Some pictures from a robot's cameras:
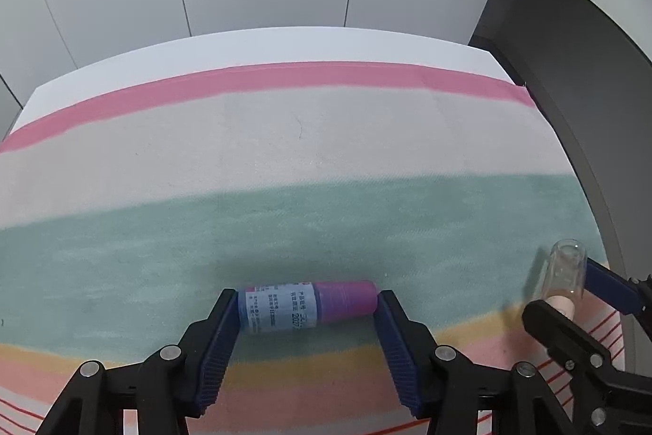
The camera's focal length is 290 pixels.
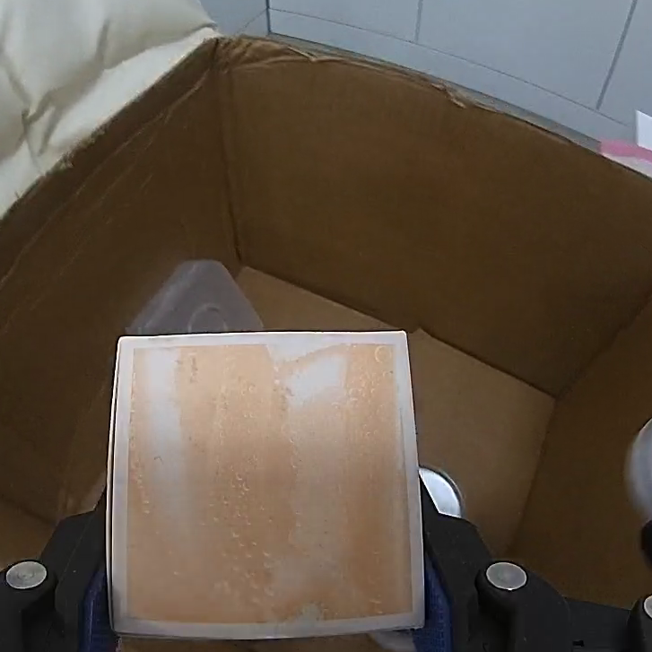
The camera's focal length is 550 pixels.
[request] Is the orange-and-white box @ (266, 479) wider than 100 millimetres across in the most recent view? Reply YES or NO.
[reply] NO
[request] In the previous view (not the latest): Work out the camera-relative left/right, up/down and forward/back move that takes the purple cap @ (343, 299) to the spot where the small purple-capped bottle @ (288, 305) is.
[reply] 22 millimetres to the left / 1 millimetre down / 5 millimetres back
